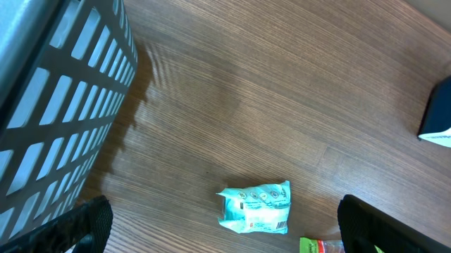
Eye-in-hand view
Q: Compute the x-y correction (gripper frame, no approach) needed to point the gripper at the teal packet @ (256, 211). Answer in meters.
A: right by 0.041, down by 0.168
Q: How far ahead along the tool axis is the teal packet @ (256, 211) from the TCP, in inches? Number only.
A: 6.2
